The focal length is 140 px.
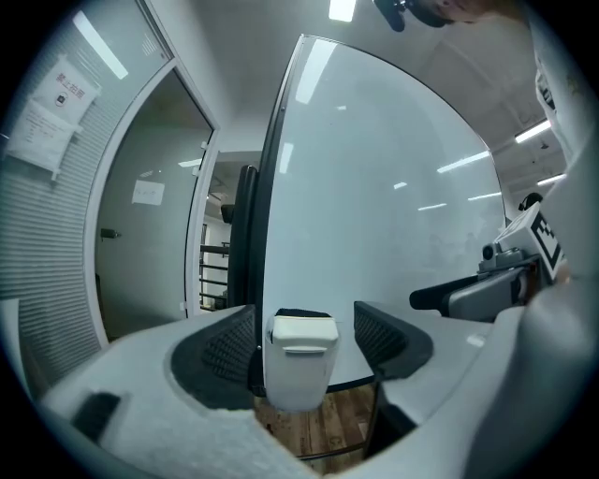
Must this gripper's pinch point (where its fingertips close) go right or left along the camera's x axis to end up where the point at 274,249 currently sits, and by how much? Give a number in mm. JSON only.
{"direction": "left", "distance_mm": 41}

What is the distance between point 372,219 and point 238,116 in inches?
85.84

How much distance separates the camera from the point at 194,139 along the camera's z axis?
1038mm

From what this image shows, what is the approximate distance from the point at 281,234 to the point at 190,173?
159.4 centimetres

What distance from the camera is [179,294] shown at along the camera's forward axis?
110.4 centimetres

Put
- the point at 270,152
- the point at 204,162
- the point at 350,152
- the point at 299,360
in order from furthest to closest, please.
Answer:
the point at 204,162, the point at 350,152, the point at 270,152, the point at 299,360

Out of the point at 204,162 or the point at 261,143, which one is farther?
the point at 261,143

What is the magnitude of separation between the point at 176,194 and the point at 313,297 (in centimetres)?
153.1

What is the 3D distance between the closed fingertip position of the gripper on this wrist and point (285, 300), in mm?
63

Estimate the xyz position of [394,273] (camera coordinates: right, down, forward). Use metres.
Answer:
(0.139, 0.053, 0.188)

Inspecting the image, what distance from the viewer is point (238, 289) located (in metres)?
0.143

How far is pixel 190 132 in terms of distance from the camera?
959 millimetres

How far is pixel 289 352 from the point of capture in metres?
0.093

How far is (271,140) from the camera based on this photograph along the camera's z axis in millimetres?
164

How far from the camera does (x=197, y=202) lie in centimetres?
121.4

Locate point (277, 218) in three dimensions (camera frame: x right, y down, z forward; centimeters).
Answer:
(-3.0, -2.4, 16.5)

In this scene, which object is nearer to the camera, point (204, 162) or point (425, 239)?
point (425, 239)

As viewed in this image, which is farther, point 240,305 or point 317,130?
point 317,130

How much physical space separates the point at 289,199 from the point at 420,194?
0.230 m

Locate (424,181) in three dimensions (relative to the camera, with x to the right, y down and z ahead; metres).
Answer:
(0.227, -0.106, 0.205)

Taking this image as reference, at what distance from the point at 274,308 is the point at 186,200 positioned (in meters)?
1.556

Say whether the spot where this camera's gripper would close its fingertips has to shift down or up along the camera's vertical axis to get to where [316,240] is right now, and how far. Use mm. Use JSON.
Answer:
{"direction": "up", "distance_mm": 51}

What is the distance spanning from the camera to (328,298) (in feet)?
0.561

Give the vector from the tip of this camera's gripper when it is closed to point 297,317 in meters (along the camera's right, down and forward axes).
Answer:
(-0.013, 0.015, 0.002)

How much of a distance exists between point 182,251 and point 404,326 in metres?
1.669

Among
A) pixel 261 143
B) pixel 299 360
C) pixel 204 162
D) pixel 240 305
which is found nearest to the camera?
pixel 299 360

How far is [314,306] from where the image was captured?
0.549ft
